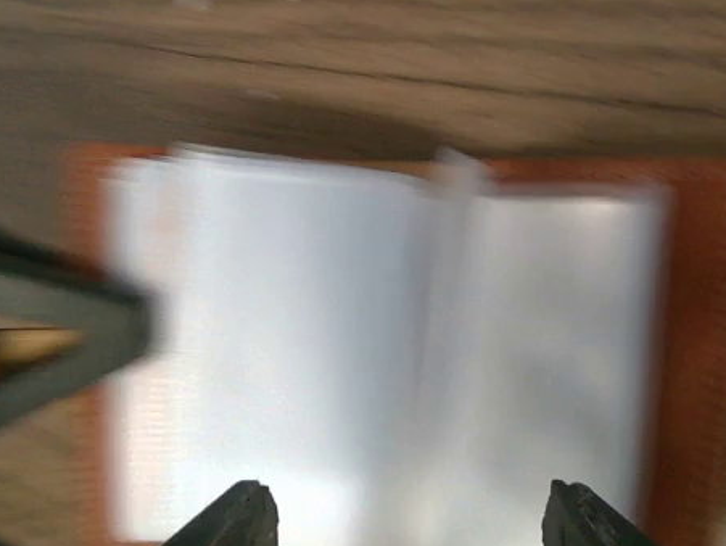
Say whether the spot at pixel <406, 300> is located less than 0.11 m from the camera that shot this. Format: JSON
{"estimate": false}
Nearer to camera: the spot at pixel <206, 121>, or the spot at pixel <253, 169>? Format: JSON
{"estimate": "spot at pixel <253, 169>"}
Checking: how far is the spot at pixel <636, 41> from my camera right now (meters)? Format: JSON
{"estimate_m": 0.143}
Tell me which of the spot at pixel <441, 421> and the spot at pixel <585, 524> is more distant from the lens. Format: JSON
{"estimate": "spot at pixel <441, 421>"}
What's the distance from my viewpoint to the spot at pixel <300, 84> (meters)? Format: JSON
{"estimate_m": 0.183}
